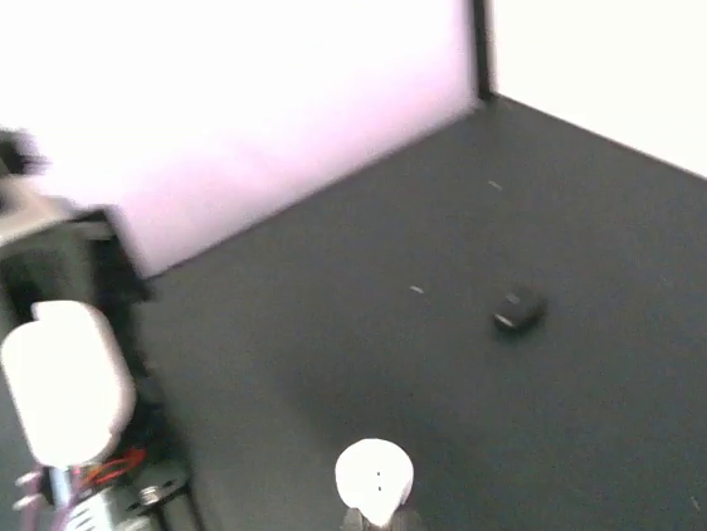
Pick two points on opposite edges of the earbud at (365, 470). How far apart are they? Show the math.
Physical size ≈ 1.5 cm
Endpoints: (342, 454), (406, 500)
Size in the image = sqrt((406 - 342)^2 + (500 - 454)^2) = 79 px
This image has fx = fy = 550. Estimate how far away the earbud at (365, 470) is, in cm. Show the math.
Depth = focal length * physical size / size in the image = 550 * 1.5 / 79 = 10.4 cm
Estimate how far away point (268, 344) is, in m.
0.646
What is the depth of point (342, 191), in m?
0.862
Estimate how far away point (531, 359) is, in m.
0.562
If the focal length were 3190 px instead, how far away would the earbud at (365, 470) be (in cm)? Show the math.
Depth = focal length * physical size / size in the image = 3190 * 1.5 / 79 = 60.6 cm
